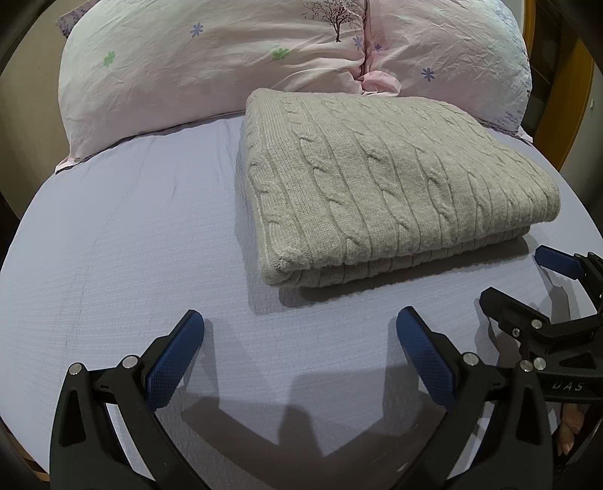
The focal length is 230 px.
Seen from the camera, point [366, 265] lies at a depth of 0.112 m.
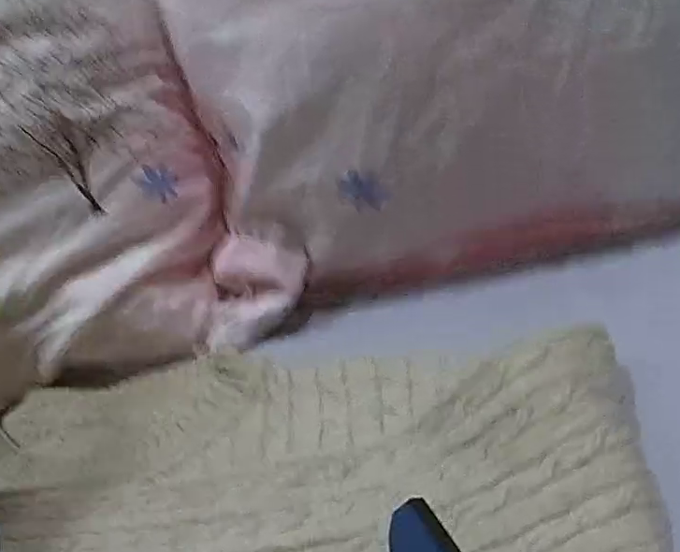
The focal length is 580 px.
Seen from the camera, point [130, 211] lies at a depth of 0.313 m.
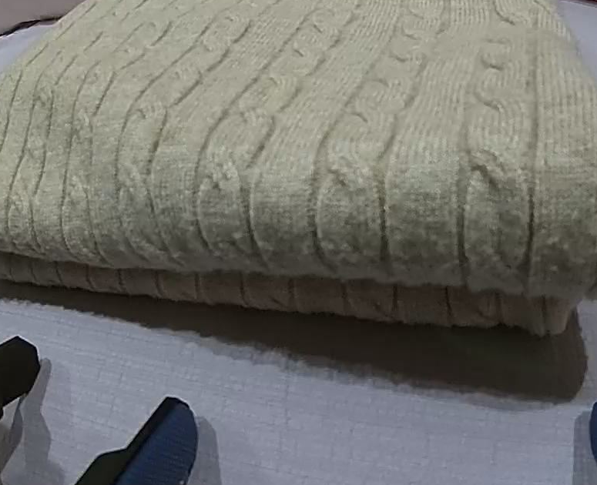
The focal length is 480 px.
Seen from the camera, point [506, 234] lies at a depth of 0.083 m.
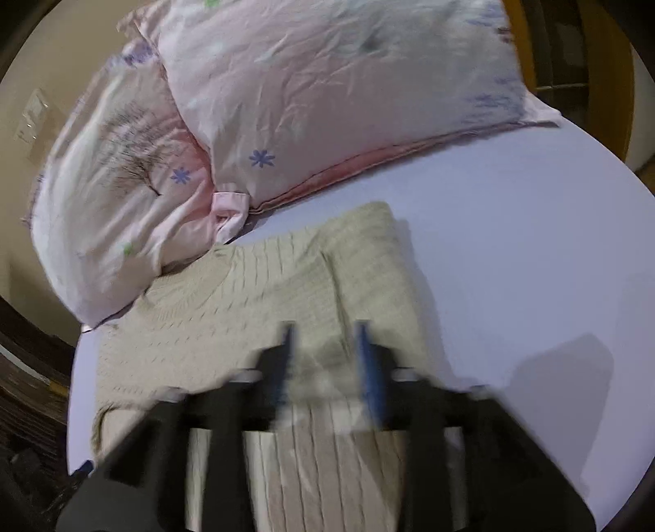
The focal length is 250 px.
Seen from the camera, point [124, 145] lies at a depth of 0.214 m.
